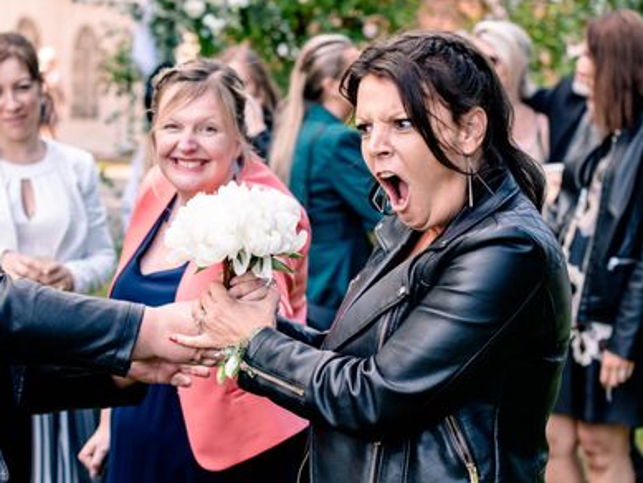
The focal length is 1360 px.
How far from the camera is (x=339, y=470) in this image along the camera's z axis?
8.94 feet

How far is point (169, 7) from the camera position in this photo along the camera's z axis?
29.5ft

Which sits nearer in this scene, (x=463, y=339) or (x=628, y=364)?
(x=463, y=339)

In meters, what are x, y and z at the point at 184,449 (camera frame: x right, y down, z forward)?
(-0.38, 0.58, 3.81)

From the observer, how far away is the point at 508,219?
265 cm

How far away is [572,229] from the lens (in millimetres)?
5358

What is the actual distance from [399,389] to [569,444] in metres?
3.09

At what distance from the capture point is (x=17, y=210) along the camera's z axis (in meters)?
4.77

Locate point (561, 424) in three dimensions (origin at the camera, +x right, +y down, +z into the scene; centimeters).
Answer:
(95, 73, 547)

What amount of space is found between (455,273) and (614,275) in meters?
2.64

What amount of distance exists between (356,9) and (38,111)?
17.4 feet

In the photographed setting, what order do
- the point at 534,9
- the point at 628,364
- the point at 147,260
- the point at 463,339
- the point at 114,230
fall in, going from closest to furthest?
1. the point at 463,339
2. the point at 147,260
3. the point at 628,364
4. the point at 534,9
5. the point at 114,230

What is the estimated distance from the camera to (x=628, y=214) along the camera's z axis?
16.6 ft

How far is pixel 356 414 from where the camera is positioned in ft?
8.49

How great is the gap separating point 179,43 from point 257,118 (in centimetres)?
340

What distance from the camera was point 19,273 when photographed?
4.41 m

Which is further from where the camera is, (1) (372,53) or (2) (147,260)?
(2) (147,260)

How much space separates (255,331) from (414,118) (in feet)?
1.85

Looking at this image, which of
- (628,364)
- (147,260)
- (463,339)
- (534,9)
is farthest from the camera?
(534,9)

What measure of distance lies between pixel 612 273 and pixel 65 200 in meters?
2.03

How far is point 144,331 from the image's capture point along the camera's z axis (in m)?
2.95

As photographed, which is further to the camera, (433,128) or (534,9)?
(534,9)

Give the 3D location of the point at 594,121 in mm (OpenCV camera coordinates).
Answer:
(1045, -460, 5249)
